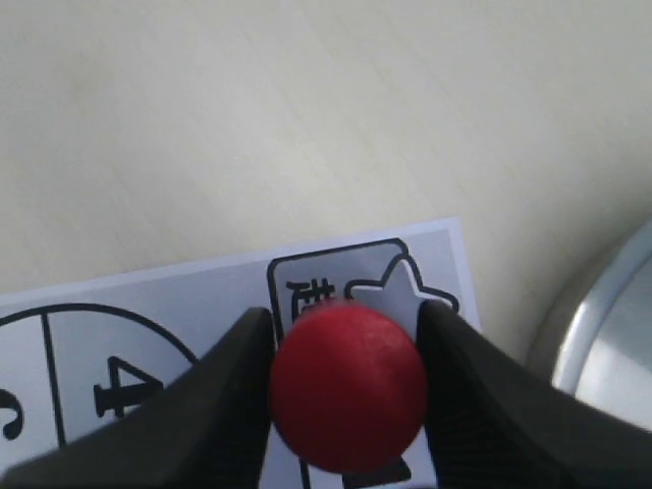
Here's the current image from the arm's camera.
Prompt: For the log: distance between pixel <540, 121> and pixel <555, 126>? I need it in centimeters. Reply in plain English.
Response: Estimated: 0.6 centimeters.

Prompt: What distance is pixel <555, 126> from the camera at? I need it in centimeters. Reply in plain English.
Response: 17.9 centimeters from the camera.

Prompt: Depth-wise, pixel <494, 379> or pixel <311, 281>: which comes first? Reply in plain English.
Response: Pixel <494, 379> is nearer the lens.

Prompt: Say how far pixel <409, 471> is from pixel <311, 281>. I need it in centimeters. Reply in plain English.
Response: I'd say 6.9 centimeters.

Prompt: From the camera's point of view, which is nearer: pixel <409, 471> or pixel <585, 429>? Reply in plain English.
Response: That's pixel <585, 429>.

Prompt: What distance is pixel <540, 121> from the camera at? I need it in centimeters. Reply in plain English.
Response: Close to 17.9 centimeters.

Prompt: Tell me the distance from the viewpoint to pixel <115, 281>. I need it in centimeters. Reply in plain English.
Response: About 16.9 centimeters from the camera.

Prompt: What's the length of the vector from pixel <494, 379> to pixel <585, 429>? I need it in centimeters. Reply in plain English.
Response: About 1.8 centimeters.

